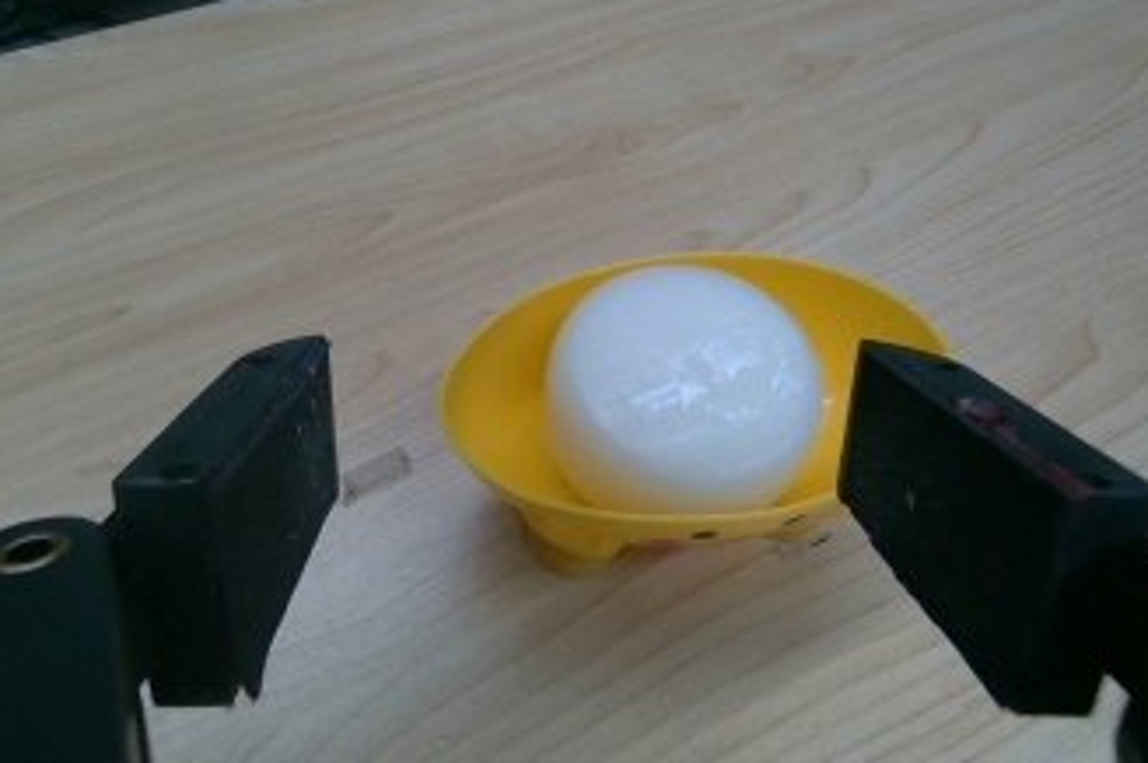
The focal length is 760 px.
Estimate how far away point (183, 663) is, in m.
0.07
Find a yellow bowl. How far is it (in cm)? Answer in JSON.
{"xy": [845, 313], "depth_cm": 20.5}
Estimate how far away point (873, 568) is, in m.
0.21
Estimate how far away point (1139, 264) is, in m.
0.28
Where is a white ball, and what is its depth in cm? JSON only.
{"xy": [680, 369], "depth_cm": 17.5}
